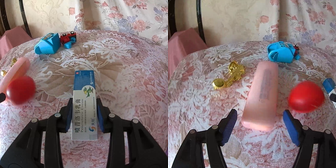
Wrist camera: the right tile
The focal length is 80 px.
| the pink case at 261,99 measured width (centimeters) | 5 |
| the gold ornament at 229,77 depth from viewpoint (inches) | 7 |
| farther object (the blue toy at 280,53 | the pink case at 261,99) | blue toy |
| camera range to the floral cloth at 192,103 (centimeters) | 14 |
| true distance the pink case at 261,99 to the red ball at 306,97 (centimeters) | 8 |
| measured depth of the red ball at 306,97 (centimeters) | 13 |
